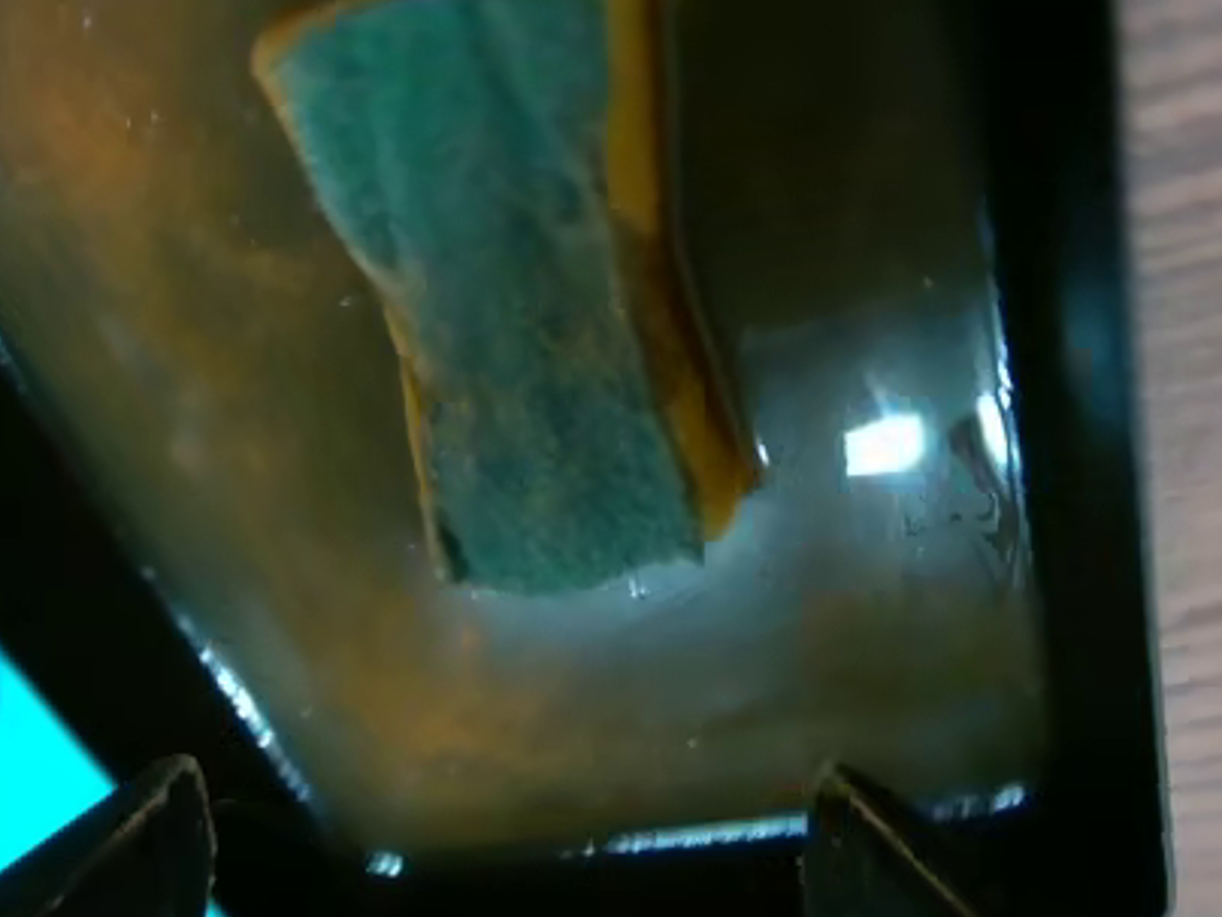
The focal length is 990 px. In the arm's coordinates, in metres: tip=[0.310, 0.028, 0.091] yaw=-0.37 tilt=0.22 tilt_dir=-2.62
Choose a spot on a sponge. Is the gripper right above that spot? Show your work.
Sponge: at (515, 307)
Where the gripper would land: (570, 411)
Error right in the picture ≈ -0.009 m
Error up in the picture ≈ 0.018 m
Picture right, in the arm's axes = (cos(yaw), sin(yaw)) = (cos(-0.37), sin(-0.37)) = (0.932, -0.362)
Picture up, in the arm's axes = (-sin(yaw), cos(yaw)) = (0.362, 0.932)
Move = error right × picture right + error up × picture up = -0.009 × (0.932, -0.362) + 0.018 × (0.362, 0.932) = (-0.002, 0.020) m
New position = tip + move = (0.310, 0.028) + (-0.002, 0.020) = (0.308, 0.048) m
Distance to move = √((-0.002)² + 0.020²) = 0.02010 m
Lined up (within 0.02 m)? 0.02010 ≥ 0.02, so no
